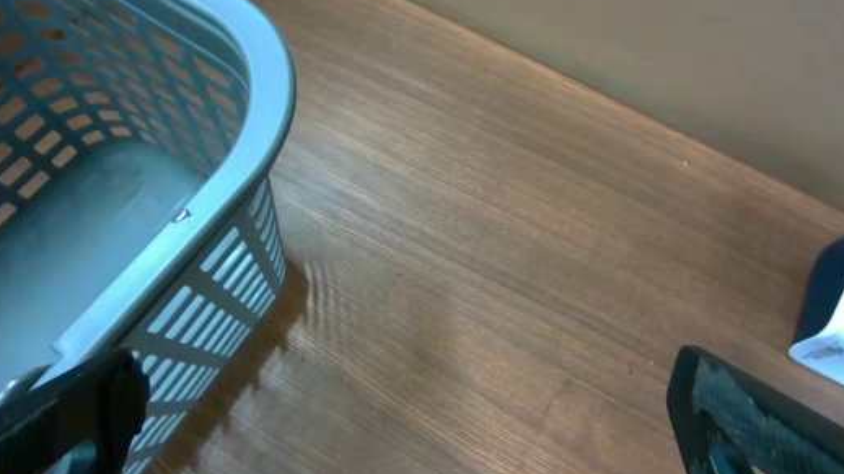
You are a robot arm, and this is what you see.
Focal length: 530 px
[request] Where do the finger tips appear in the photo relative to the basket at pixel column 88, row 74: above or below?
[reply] below
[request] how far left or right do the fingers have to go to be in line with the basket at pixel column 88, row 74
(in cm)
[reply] 24.9 cm left
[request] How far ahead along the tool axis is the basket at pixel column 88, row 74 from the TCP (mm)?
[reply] 338 mm
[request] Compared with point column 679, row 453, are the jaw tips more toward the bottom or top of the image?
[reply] top
